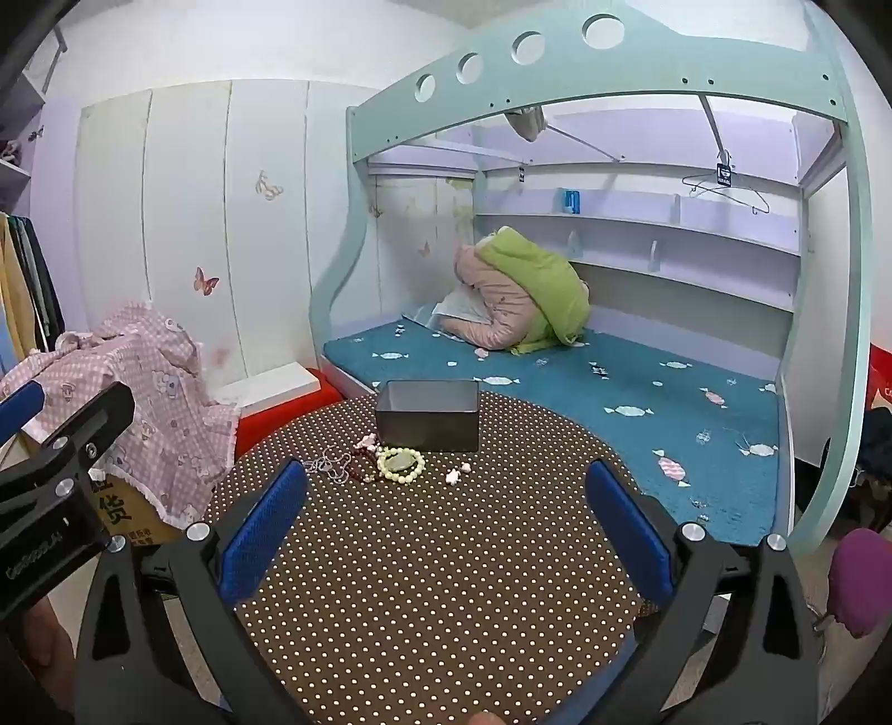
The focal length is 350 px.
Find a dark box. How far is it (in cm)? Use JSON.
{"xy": [416, 414], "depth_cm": 45.6}
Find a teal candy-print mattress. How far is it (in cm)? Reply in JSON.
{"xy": [692, 429], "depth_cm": 88.3}
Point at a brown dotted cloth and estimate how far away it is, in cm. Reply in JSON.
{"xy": [428, 600], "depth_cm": 26.2}
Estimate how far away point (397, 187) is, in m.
1.705
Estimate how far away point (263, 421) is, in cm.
123.9
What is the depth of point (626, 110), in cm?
118.2
